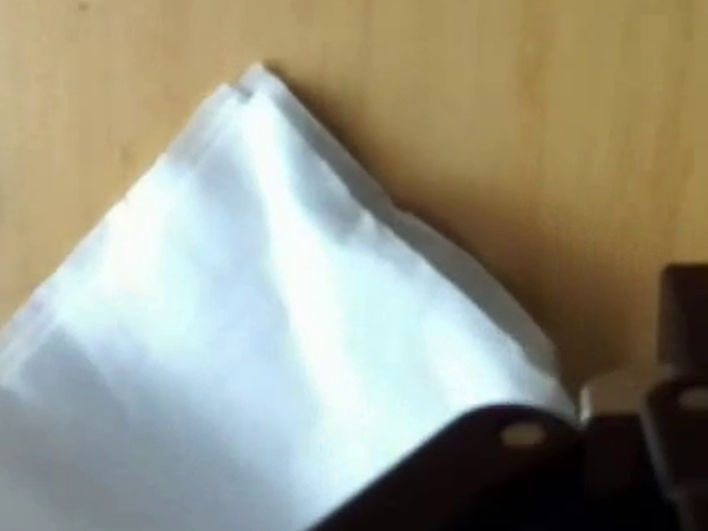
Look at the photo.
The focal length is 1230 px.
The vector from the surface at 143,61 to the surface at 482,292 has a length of 6.2 centimeters.
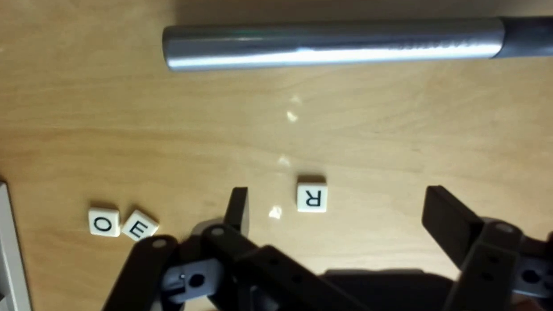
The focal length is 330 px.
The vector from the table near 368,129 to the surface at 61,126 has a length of 17.9 centimeters.
